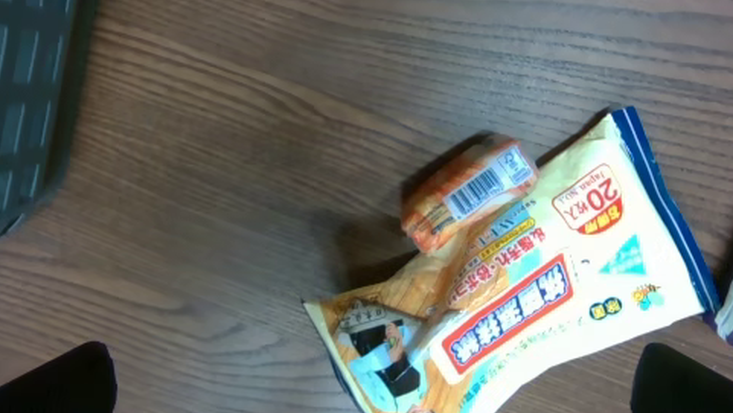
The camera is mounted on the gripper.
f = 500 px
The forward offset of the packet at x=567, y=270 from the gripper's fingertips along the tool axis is 16.4 centimetres.
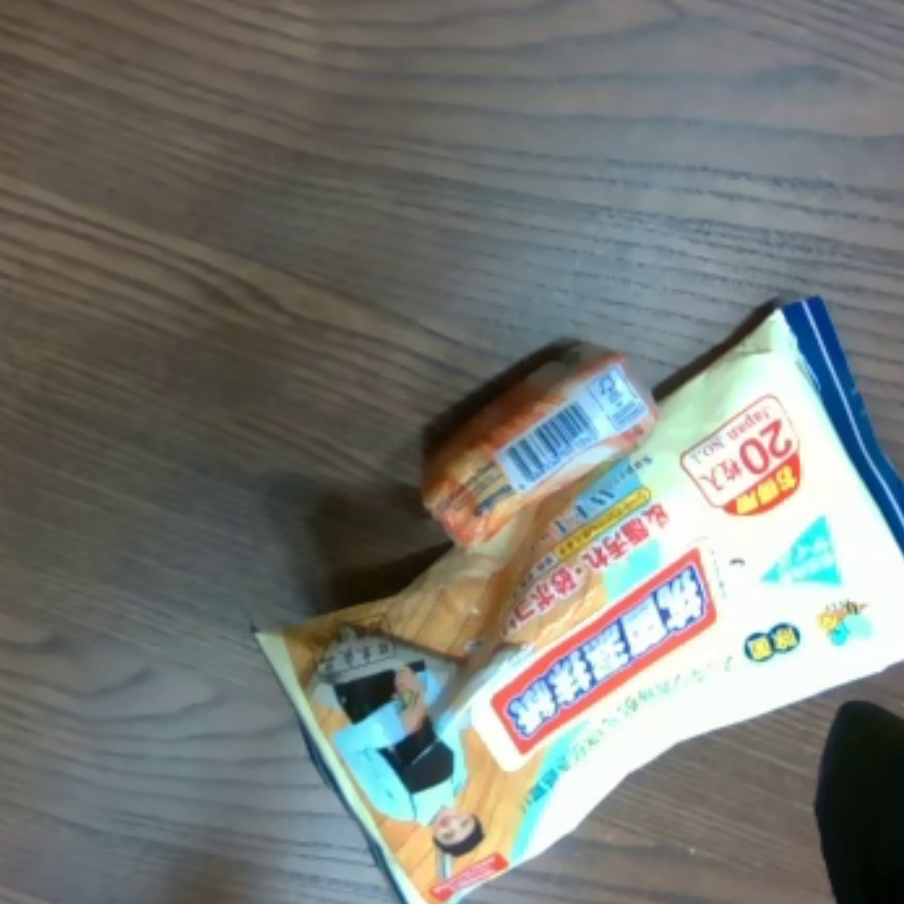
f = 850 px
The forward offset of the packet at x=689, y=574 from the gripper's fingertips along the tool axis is 16.2 centimetres.
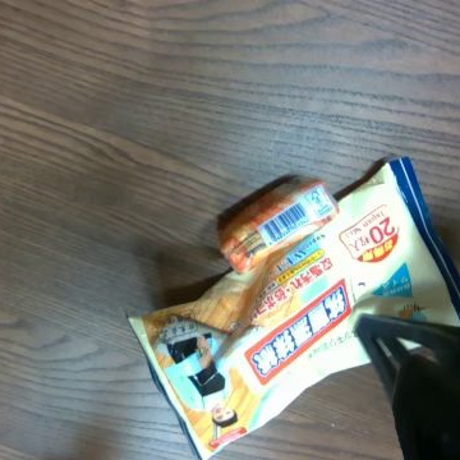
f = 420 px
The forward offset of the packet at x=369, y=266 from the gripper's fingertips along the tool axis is 16.8 centimetres.
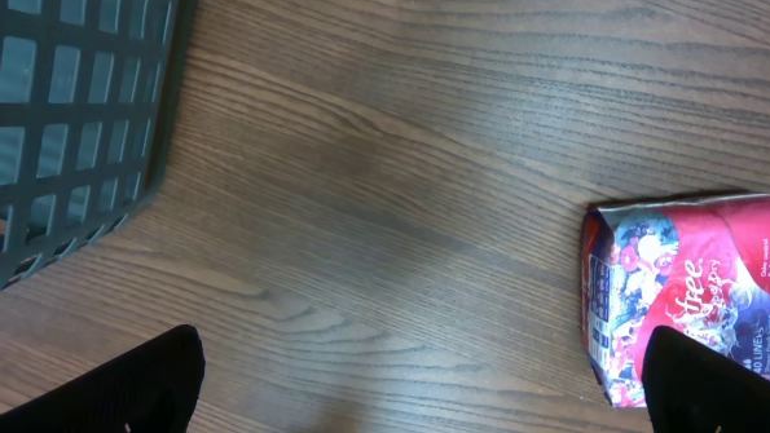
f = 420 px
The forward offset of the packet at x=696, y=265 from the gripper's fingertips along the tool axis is 13.5 centimetres.
